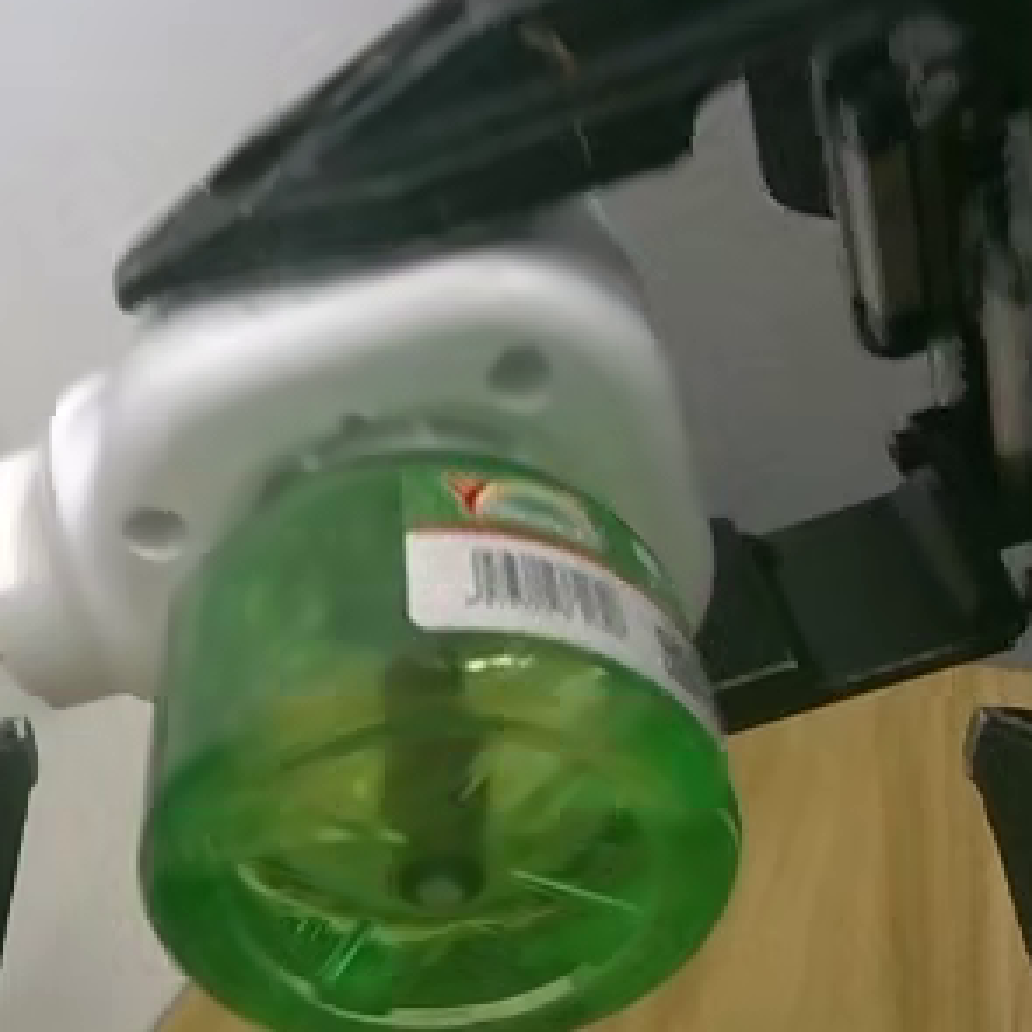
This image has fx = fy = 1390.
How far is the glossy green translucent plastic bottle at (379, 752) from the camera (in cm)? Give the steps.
Real span: about 4.1 cm
Endpoints: (155, 752), (722, 752)
Span in pixels = 722 - 155 = 567 px
Depth = focal length * real span / span in pixels = 1390 * 4.1 / 567 = 10.1 cm
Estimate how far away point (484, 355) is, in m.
0.11
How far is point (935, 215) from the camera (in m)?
0.13
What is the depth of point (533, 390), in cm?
11.2
